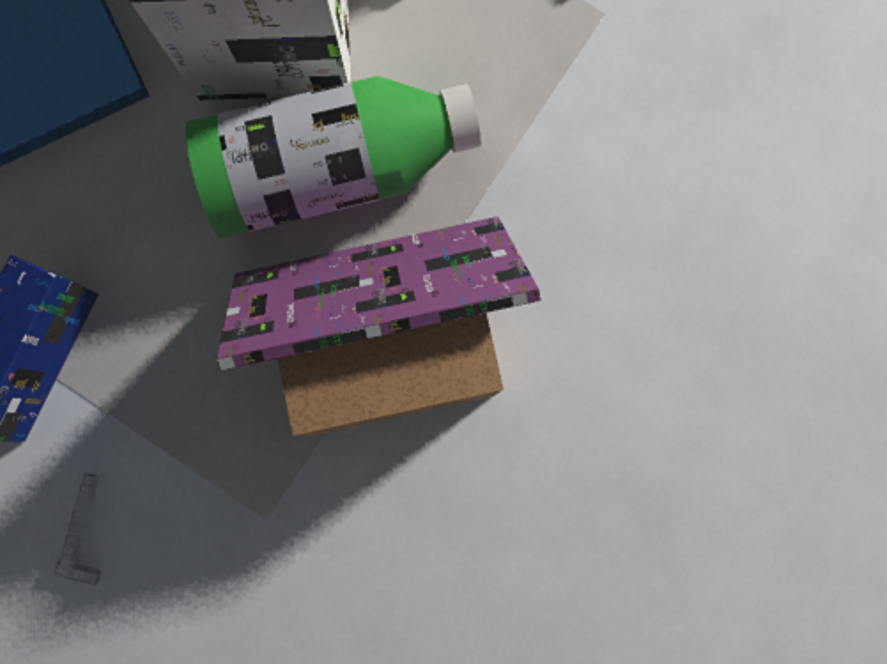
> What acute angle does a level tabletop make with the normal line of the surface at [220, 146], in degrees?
around 80°
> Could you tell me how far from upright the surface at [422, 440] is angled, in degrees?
around 90°
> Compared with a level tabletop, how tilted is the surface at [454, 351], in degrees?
around 0°
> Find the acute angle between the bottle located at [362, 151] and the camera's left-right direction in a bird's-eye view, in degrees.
around 14°
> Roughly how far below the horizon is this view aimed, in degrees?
around 84°
